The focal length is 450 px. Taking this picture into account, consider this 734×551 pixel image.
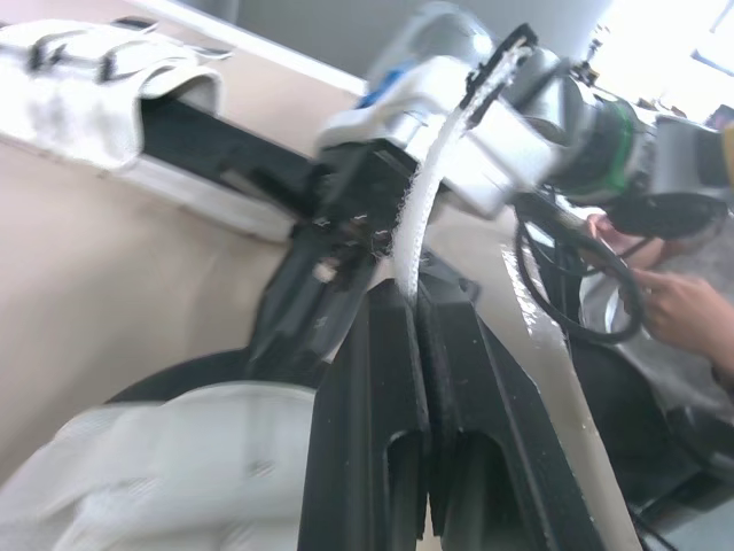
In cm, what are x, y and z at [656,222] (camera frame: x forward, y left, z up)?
(30.0, -19.0, 3.4)

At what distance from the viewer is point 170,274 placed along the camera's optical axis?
0.225m

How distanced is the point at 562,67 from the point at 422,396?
8.75 inches

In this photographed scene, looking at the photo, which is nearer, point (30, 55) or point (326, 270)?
point (326, 270)

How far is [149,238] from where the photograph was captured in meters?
0.241

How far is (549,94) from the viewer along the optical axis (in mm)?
223

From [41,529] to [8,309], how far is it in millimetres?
113

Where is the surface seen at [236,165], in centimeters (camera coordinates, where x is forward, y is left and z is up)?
(18.0, 5.3, 4.3)

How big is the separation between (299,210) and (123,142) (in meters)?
0.124

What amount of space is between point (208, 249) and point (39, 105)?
114 millimetres

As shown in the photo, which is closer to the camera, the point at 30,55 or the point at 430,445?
the point at 430,445

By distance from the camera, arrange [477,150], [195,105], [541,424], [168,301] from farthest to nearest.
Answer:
1. [195,105]
2. [168,301]
3. [477,150]
4. [541,424]

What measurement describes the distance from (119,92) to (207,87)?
67mm

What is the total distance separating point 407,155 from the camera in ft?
0.505

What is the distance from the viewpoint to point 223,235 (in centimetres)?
26.1

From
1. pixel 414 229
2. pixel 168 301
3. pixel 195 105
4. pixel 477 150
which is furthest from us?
pixel 195 105

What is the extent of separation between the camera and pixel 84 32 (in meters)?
0.247

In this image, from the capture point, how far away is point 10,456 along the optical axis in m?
0.136

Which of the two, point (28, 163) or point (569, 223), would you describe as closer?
point (569, 223)

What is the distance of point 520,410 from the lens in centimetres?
6.1

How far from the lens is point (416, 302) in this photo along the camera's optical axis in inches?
3.11

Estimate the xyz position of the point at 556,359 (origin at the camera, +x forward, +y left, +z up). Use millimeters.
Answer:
(296, -121, -57)

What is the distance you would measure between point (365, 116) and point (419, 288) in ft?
0.308
